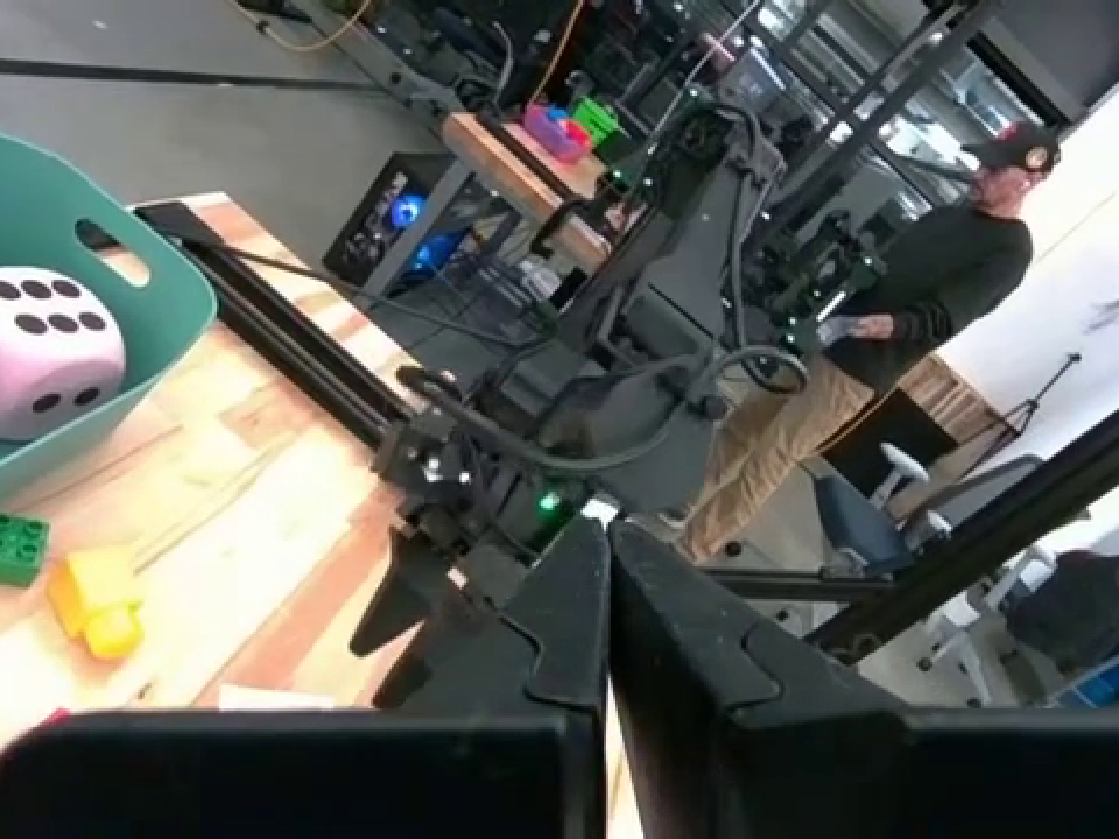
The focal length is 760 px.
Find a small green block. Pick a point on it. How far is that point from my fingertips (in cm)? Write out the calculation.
Where the fingertips would meet: pixel (611, 558), depth ≈ 11.0 cm
Small green block: pixel (5, 560), depth ≈ 39.7 cm
Ahead = object depth − fingertip depth = 39.7 − 11.0 = 28.7 cm
Right of the fingertips ≈ -29.4 cm
Down from the fingertips ≈ 5.2 cm
Distance = √(ahead² + right² + down²) = √(28.7² + (-29.4)² + 5.2²) = 41.4 cm
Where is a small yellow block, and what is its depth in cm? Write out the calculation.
Position in the image: (94, 581)
Opposite edges: (81, 553), (116, 657)
Size in the image = √((116 − 81)² + (657 − 553)²) = 110 px
Actual size ≈ 6.0 cm
Distance = focal length × actual size / size in the image = 760 × 6.0 / 110 = 41.5 cm
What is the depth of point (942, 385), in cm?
441.9
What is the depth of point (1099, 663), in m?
3.48
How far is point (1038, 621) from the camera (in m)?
3.50
